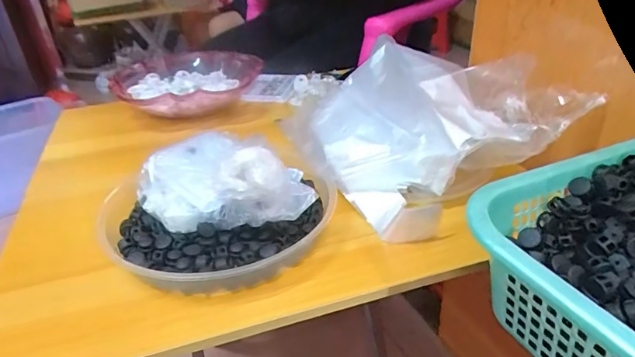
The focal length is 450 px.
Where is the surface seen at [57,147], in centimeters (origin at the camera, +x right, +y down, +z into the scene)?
(-39.7, -4.7, 68.1)

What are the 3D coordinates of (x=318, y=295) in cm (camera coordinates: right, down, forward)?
(0.1, 10.2, 38.8)

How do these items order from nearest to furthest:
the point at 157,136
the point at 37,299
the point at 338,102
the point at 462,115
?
the point at 37,299 → the point at 462,115 → the point at 338,102 → the point at 157,136

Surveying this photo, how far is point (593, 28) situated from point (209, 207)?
47.0 centimetres

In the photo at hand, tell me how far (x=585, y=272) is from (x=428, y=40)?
0.997 meters

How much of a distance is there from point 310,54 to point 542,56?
2.089 feet

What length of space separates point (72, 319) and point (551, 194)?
0.411 m

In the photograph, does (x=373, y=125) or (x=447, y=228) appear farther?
(x=373, y=125)

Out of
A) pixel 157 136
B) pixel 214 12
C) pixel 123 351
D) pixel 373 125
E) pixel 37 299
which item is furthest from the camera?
pixel 214 12

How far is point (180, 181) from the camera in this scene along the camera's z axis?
44.7 centimetres

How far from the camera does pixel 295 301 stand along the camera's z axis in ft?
1.254

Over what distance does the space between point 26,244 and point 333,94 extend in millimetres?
418

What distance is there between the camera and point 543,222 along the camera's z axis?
1.203 ft

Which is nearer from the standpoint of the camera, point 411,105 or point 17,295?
point 17,295

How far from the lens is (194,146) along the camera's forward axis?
0.504 meters

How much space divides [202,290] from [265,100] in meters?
0.479

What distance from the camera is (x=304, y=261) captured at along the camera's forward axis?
424mm

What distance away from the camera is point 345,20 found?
39.90 inches

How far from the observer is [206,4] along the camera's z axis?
2.116m

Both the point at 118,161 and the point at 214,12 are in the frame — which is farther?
the point at 214,12

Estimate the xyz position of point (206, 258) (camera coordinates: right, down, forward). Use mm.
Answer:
(-102, 74, 412)

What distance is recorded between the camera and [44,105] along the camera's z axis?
4.929ft

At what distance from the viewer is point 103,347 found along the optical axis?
0.346 metres
